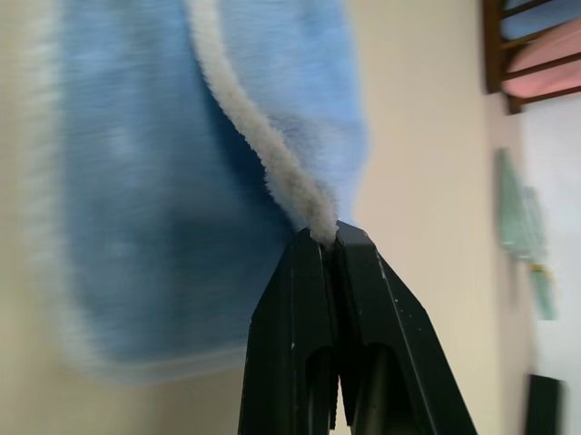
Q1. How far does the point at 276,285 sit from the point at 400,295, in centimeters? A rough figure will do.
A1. That's roughly 2 centimeters.

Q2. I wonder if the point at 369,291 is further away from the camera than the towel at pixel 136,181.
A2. Nope

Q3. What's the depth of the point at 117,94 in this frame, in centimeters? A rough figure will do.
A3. 9 centimeters, roughly.

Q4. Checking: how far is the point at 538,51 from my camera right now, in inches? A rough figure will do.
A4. 16 inches from the camera.

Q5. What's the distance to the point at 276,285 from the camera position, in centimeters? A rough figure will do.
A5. Depth: 7 centimeters.

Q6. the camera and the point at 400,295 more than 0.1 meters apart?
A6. Nope

